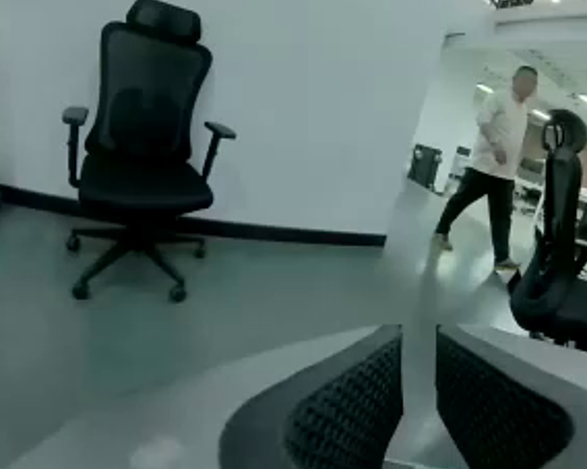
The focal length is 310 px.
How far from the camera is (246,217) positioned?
1.99 meters

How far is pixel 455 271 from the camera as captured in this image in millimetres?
2200

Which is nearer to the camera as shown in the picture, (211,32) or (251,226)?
(211,32)

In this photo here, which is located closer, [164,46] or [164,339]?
[164,339]

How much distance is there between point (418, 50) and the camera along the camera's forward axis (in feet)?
5.47

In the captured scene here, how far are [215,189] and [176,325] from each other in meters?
0.84

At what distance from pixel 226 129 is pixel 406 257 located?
62.84 inches

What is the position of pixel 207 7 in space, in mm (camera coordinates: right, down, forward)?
(-509, -1087, 1382)

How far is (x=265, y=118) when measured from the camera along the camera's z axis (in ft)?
5.65

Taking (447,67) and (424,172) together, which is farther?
(424,172)

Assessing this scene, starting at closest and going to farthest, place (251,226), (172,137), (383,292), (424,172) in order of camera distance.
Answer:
(172,137)
(383,292)
(251,226)
(424,172)

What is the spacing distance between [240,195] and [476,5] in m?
3.72

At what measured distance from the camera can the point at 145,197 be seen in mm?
1201

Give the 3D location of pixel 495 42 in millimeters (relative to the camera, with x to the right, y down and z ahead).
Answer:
(2454, -2497, 2930)

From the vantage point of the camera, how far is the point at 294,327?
1404 millimetres

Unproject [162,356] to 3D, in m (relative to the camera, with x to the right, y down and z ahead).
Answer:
(-0.465, 0.420, 1.124)

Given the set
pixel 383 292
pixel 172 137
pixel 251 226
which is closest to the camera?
pixel 172 137

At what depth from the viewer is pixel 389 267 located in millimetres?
2067

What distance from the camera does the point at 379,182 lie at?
6.802ft

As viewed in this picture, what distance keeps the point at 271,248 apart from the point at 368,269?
619 millimetres

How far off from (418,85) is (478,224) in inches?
100.56

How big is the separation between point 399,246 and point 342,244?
542 mm

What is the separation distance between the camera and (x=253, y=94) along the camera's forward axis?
1.64 metres
